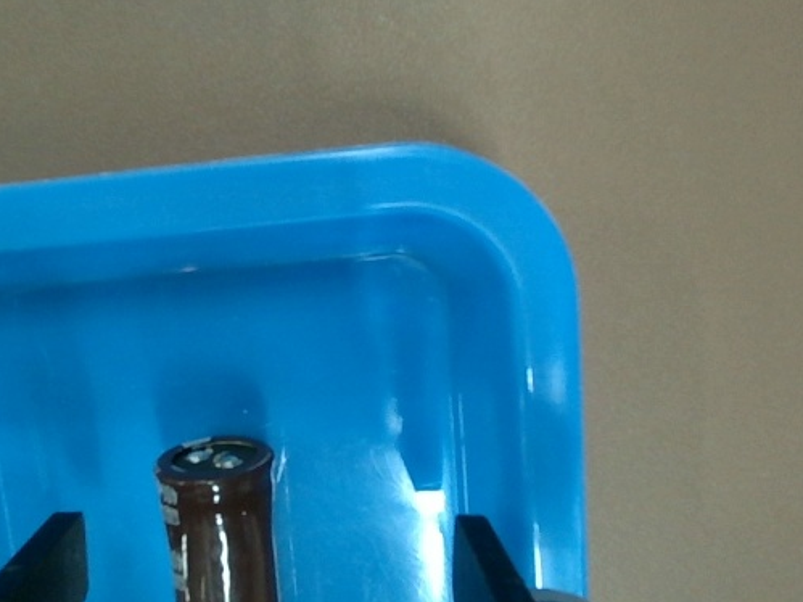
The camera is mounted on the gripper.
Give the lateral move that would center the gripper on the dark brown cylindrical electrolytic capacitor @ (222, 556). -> Left: 0.9 cm.
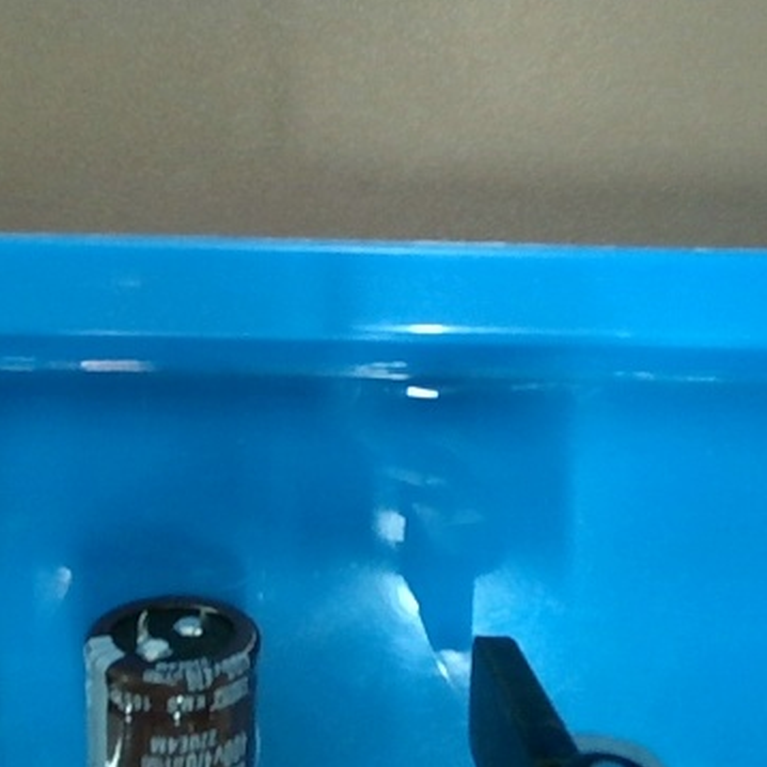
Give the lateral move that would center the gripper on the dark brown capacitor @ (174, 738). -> Left: 0.6 cm.
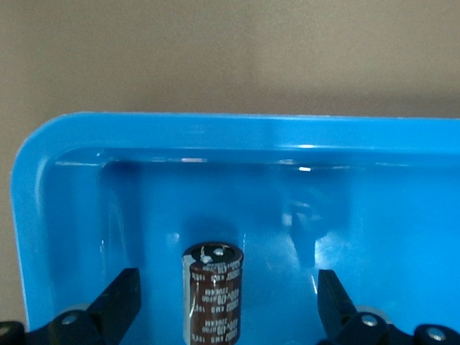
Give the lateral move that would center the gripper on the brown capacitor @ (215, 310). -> Left: 0.5 cm.
